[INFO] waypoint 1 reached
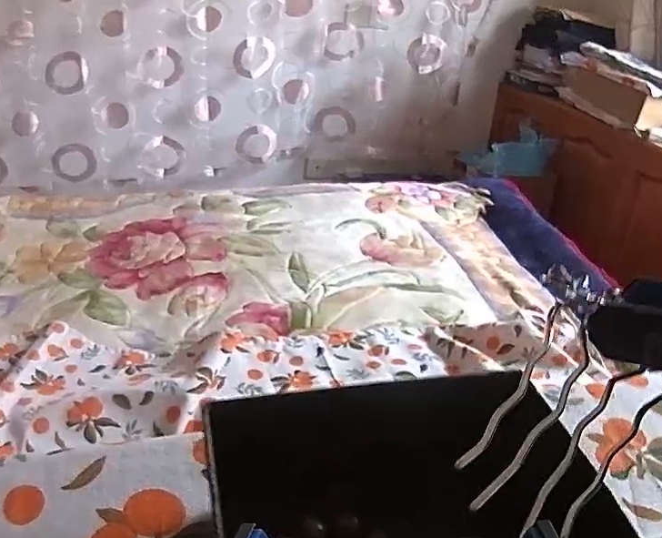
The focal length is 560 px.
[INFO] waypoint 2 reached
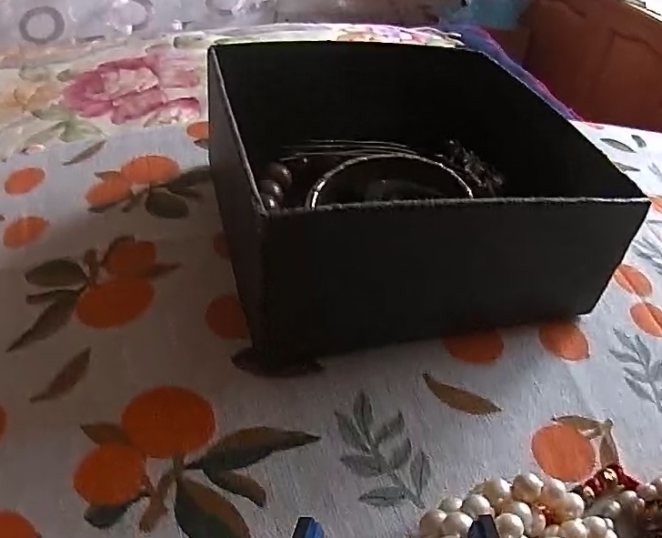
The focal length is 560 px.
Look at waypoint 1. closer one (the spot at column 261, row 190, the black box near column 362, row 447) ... the black box near column 362, row 447
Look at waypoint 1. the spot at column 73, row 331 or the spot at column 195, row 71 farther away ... the spot at column 195, row 71
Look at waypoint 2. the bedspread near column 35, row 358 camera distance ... 16.2 cm
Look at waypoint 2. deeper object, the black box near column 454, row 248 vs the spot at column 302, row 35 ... the spot at column 302, row 35
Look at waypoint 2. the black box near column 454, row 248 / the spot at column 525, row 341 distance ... 5.6 cm
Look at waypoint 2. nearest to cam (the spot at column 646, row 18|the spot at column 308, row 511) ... the spot at column 308, row 511
